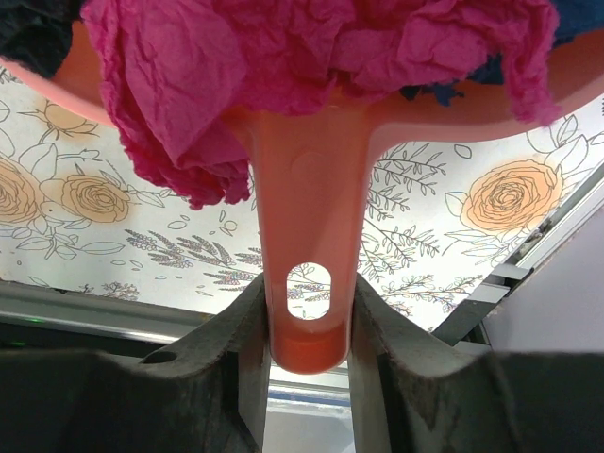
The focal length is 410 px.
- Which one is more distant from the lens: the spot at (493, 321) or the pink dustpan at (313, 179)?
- The spot at (493, 321)
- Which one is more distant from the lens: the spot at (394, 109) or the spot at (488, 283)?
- The spot at (488, 283)
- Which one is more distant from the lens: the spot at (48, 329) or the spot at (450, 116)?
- The spot at (48, 329)
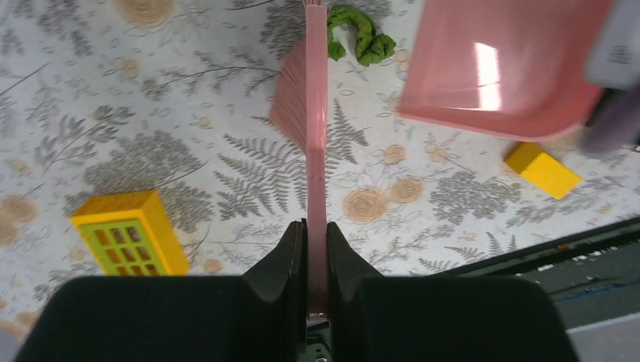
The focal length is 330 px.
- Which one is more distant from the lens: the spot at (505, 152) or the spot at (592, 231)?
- The spot at (592, 231)
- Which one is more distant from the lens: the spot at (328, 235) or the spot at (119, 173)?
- The spot at (119, 173)
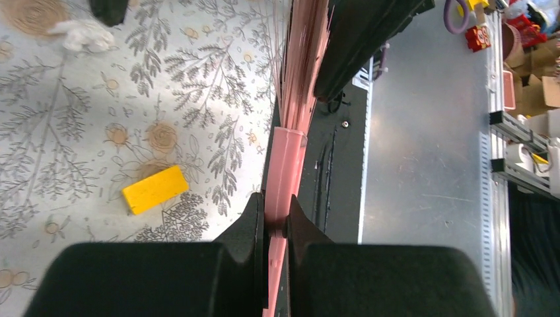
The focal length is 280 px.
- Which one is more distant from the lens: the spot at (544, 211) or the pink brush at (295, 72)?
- The spot at (544, 211)
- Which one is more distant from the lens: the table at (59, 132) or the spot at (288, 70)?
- The table at (59, 132)
